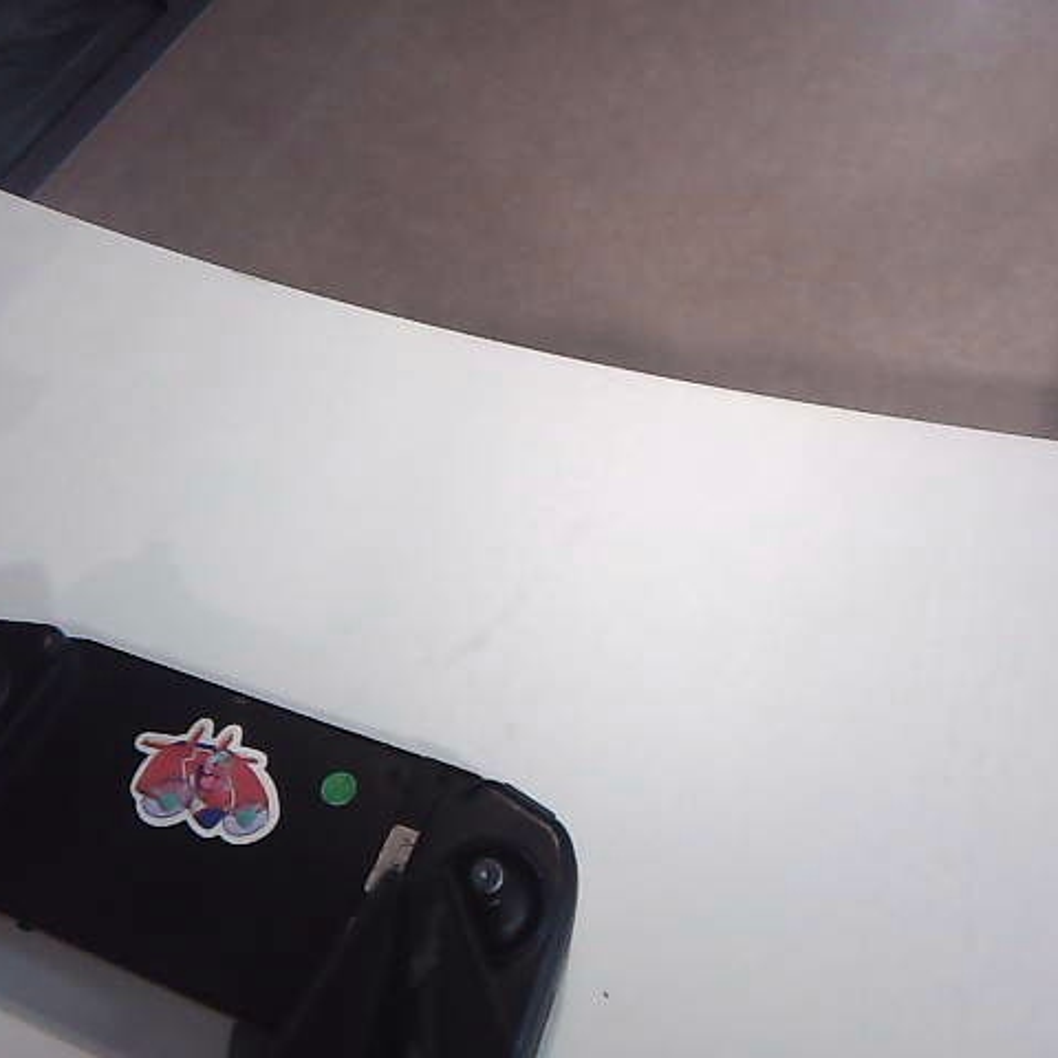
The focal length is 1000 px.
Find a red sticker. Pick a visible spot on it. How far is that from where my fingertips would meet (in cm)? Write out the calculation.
Where the fingertips would meet: pixel (421, 916), depth ≈ 9.6 cm
Red sticker: pixel (206, 783), depth ≈ 27.8 cm
Ahead = object depth - fingertip depth = 27.8 - 9.6 = 18.2 cm
Right of the fingertips ≈ -7.6 cm
Down from the fingertips ≈ 3.4 cm
Distance = √(ahead² + right² + down²) = √(18.2² + (-7.6)² + 3.4²) = 20.0 cm
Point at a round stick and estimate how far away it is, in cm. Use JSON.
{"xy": [486, 882], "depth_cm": 24.3}
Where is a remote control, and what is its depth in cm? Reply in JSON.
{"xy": [173, 849], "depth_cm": 26.7}
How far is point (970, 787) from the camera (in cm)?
29.3
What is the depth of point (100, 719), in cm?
28.9
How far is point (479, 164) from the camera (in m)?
1.479
